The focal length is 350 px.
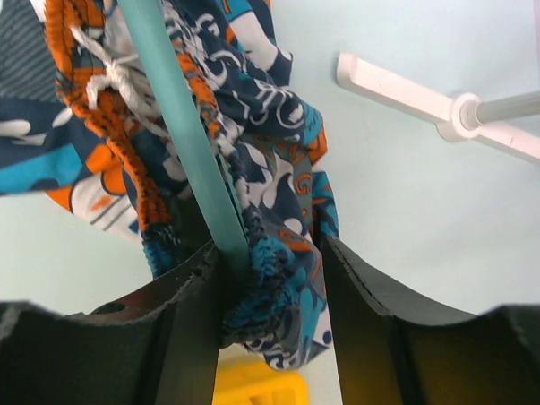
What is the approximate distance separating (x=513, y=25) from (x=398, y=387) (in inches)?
23.24

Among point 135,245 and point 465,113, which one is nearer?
point 135,245

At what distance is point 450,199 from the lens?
1.457 feet

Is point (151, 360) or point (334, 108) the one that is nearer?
point (151, 360)

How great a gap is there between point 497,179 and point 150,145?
479mm

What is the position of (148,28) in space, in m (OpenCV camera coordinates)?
(-0.037, -0.053, 0.107)

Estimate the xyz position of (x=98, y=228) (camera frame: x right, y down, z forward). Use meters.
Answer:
(-0.150, 0.022, 0.310)

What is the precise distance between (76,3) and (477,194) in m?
0.481

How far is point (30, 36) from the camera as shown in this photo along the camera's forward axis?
286 millimetres

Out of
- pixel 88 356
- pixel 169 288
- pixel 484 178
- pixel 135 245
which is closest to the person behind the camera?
pixel 88 356

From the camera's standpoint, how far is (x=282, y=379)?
30.8cm

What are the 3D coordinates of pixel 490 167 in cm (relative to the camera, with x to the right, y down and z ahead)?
(30.1, -4.8, 46.7)

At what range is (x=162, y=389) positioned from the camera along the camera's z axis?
7.0 cm

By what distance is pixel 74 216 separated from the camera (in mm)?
304

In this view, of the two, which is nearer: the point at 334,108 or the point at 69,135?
the point at 69,135

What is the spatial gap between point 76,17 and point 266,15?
17.8 centimetres

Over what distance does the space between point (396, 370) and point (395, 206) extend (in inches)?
14.92

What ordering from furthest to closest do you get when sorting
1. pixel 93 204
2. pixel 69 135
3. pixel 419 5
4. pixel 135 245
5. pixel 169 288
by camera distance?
pixel 419 5
pixel 135 245
pixel 93 204
pixel 69 135
pixel 169 288

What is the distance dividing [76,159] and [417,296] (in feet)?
0.836

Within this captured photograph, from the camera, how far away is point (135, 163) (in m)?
0.167

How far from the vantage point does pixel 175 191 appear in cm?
17.0

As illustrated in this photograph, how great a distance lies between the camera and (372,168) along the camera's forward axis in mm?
404

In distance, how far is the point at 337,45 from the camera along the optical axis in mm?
384
